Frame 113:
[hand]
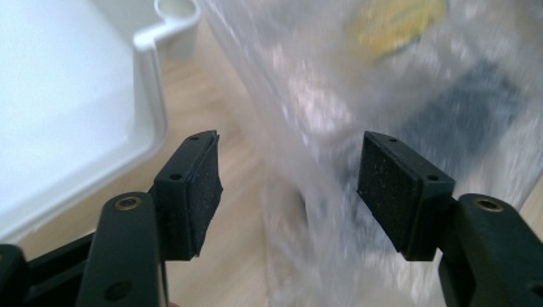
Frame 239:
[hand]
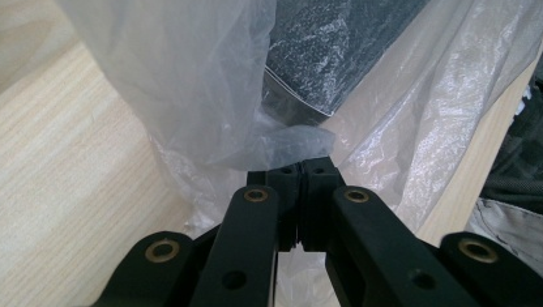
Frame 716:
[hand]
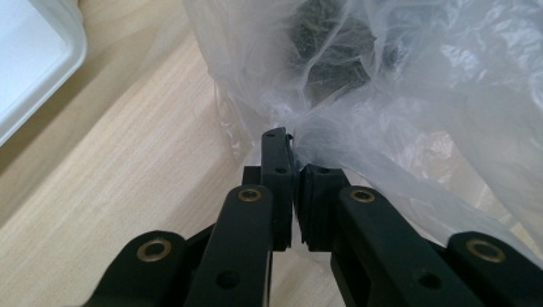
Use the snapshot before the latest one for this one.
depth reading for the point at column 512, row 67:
196 millimeters
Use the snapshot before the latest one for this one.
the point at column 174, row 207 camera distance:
127 millimeters
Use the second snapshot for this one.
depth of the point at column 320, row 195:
83 millimeters
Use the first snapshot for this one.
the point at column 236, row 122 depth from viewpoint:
199 millimeters
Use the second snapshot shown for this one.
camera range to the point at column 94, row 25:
133 millimeters
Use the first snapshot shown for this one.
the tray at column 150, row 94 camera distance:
126 millimeters
